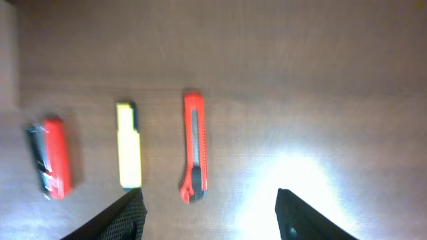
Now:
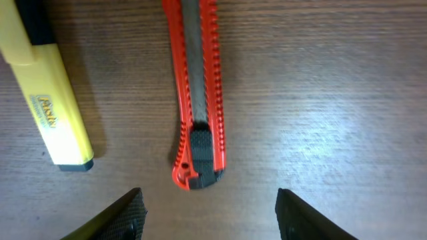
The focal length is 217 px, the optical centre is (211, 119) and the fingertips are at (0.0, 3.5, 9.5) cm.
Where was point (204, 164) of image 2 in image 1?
[197, 186]
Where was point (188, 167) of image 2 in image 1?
[189, 190]
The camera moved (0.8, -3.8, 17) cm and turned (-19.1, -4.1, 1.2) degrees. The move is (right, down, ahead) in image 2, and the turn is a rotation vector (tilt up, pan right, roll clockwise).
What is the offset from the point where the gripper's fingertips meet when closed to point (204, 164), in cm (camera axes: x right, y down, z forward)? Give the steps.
Same point in image 1: (197, 186)
Lens distortion: small
Without the rotation = (197, 186) rotated by (19.1, 4.1, -1.2) degrees = (214, 112)
Shift in y = 112 - 164 = -52 px
Pixels from centre = 112 - 119 = -7 px
Depth = (focal length · move down - pixels from centre · move ahead) / shift = (217 · (-3.8) - (-7) · 17) / (-52) = (-824.6 - (-119)) / (-52) = -705.6 / (-52) = 13.6 cm
Right of the camera = (x - centre x) · depth / focal length = (204 - 211) · 13.6 / 217 = -0.4 cm
Down from the camera = (y - centre y) · depth / focal length = (164 - 119) · 13.6 / 217 = 2.8 cm
From the fingertips = (right, down, depth) - fingertips = (-0.4, 2.8, 13.6) - (0.0, 3.5, 9.5) = (-0.4, -0.7, 4.1) cm
Between the fingers? no
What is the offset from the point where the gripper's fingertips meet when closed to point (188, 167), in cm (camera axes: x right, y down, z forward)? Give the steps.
Same point in image 1: (189, 190)
Lens distortion: small
Without the rotation = (189, 190) rotated by (19.1, 4.1, -1.2) degrees = (206, 115)
Shift in y = 115 - 167 = -52 px
Pixels from centre = 115 - 119 = -4 px
Depth = (focal length · move down - pixels from centre · move ahead) / shift = (217 · (-3.8) - (-4) · 17) / (-52) = (-824.6 - (-68)) / (-52) = -756.6 / (-52) = 14.6 cm
Right of the camera = (x - centre x) · depth / focal length = (188 - 211) · 14.6 / 217 = -1.5 cm
Down from the camera = (y - centre y) · depth / focal length = (167 - 119) · 14.6 / 217 = 3.2 cm
From the fingertips = (right, down, depth) - fingertips = (-1.5, 3.2, 14.6) - (0.0, 3.5, 9.5) = (-1.5, -0.3, 5.1) cm
Between the fingers? no
